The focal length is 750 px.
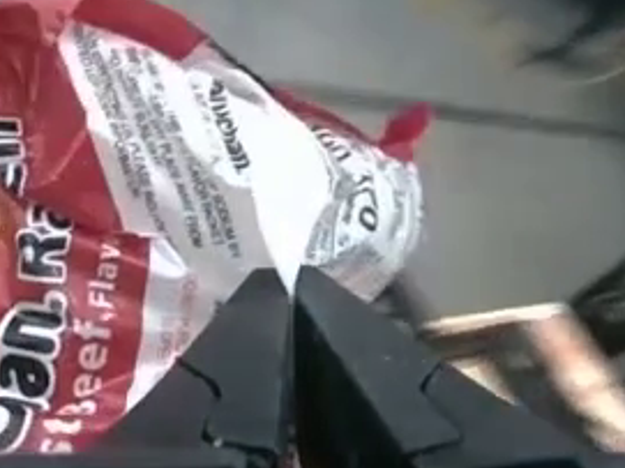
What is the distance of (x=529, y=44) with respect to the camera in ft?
15.476

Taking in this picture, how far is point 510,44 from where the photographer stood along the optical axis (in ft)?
15.011

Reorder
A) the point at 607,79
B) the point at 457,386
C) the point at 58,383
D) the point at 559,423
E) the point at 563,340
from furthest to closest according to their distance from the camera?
the point at 607,79, the point at 563,340, the point at 559,423, the point at 58,383, the point at 457,386

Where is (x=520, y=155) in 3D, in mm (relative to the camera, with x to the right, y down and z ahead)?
(930, -364, 3512)

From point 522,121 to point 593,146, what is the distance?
55.5 cm

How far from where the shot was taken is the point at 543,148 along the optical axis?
12.236 ft

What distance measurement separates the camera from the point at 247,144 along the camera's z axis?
11.3 cm

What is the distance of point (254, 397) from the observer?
0.068 m

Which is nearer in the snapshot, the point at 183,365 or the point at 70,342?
the point at 183,365

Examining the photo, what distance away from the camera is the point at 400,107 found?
125.51 inches

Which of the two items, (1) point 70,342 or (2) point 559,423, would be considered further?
(2) point 559,423

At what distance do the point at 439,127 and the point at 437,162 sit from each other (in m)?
0.274

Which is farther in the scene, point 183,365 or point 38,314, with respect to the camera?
point 38,314

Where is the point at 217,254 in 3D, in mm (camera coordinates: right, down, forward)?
(-14, 3, 112)

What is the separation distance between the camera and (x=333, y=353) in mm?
80

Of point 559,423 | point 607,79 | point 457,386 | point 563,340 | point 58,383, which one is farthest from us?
point 607,79

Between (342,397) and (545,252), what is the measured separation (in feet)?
10.096

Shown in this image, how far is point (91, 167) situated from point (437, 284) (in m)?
2.400

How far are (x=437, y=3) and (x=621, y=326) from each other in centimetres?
245.2

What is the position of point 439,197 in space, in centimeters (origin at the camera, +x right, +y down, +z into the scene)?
(46.2, -14.3, 286.0)

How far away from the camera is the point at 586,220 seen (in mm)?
3433

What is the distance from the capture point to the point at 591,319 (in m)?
2.659
